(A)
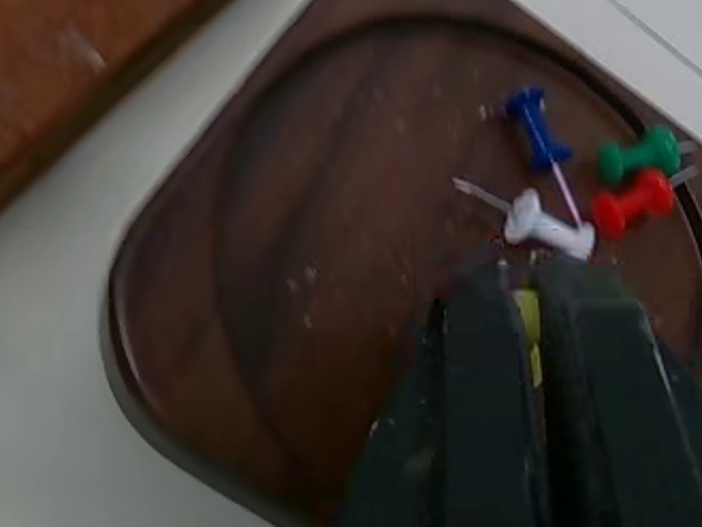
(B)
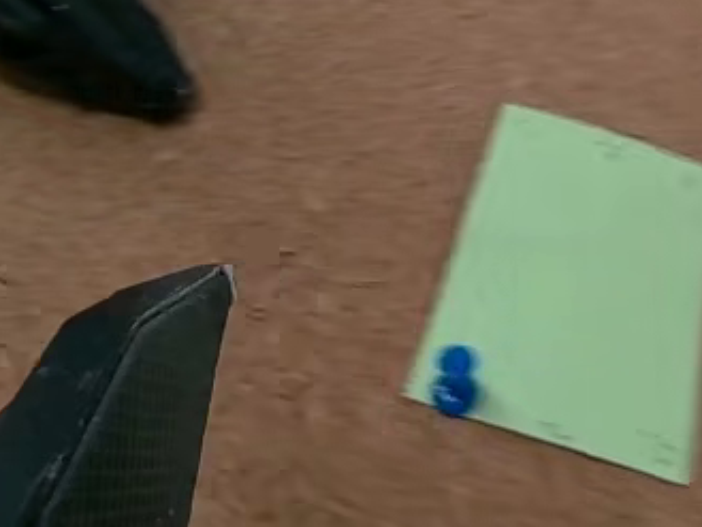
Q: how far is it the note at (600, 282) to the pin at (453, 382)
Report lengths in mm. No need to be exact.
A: Around 39 mm
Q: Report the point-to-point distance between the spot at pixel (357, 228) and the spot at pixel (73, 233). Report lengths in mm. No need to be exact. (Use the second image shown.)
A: Around 56 mm
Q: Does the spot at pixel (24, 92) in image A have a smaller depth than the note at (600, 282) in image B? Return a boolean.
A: True
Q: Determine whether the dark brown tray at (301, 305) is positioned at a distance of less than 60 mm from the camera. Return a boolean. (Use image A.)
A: False
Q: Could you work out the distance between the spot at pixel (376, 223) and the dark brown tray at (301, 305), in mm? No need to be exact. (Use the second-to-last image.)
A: Around 18 mm
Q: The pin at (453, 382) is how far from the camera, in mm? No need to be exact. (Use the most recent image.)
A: Around 144 mm
